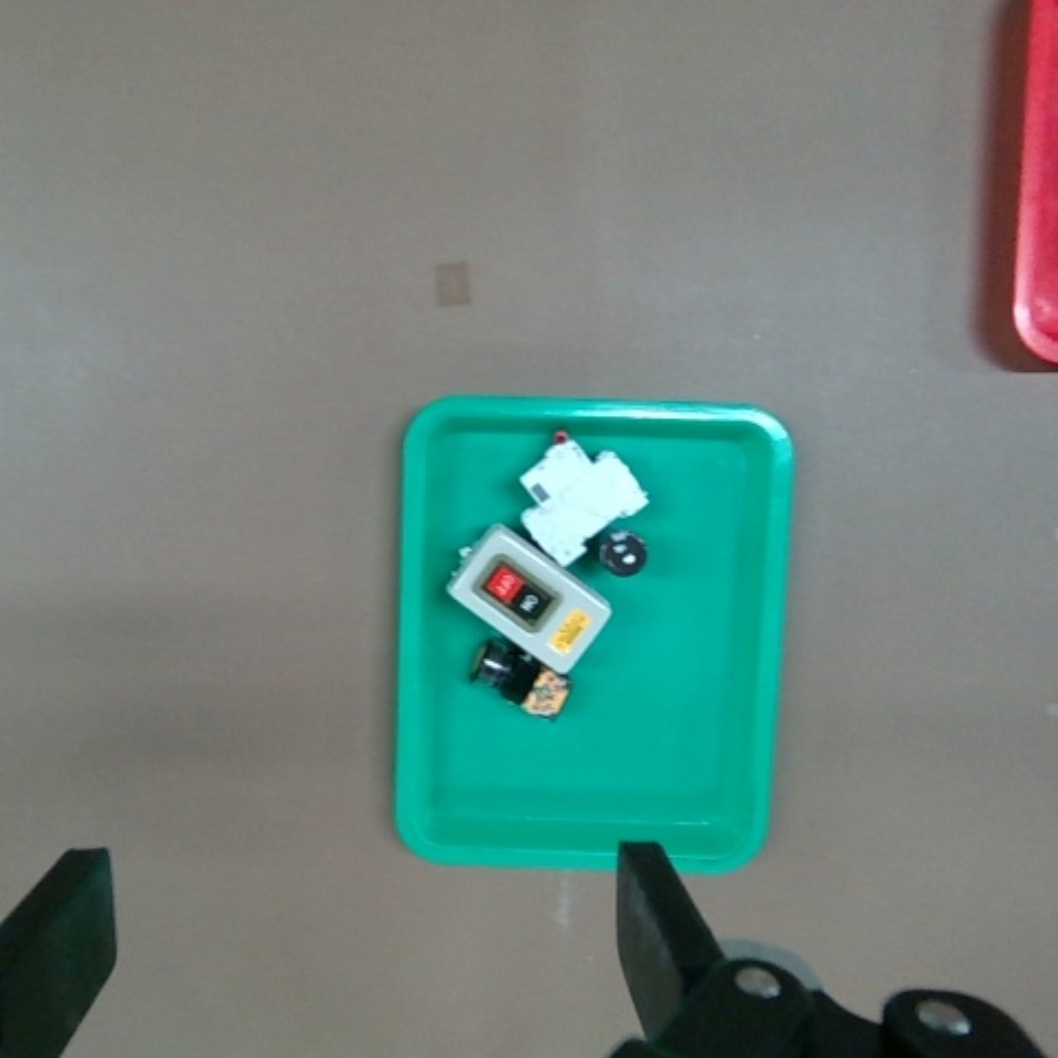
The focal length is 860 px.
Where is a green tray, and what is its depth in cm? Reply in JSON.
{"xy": [660, 750], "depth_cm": 62.2}
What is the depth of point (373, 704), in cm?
63.0
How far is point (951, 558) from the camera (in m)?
0.60
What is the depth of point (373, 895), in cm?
64.5
